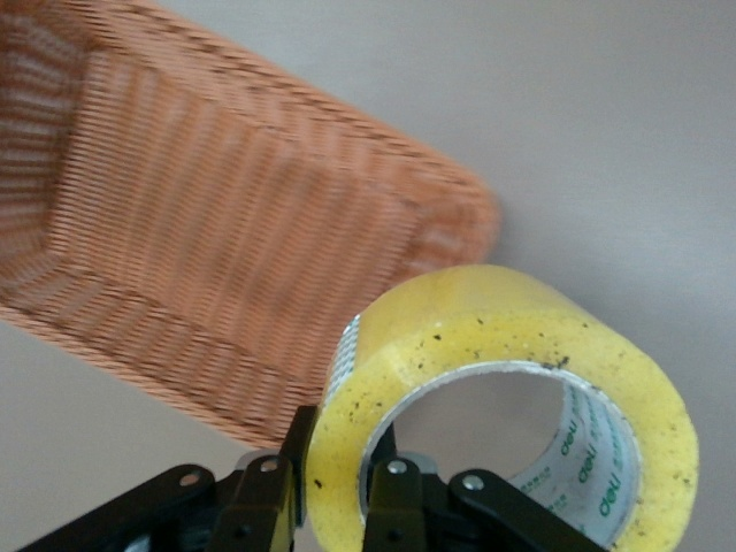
**How far from the camera would you say the spot at pixel [179, 536] is? Answer in mm.**
106 millimeters

**need distance the spot at pixel [641, 527] to the spot at pixel [138, 454]
Answer in mm.**
430 millimeters

**How far away does the spot at pixel [641, 527] sit from the point where this was shot? Answer in mm.**
125 millimeters

**Depth check: which is nearer the camera, the spot at pixel [358, 409] or the spot at pixel [138, 454]?**
the spot at pixel [358, 409]

**Need the farther of the spot at pixel [547, 338] and the spot at pixel [123, 468] from the camera.**
the spot at pixel [123, 468]

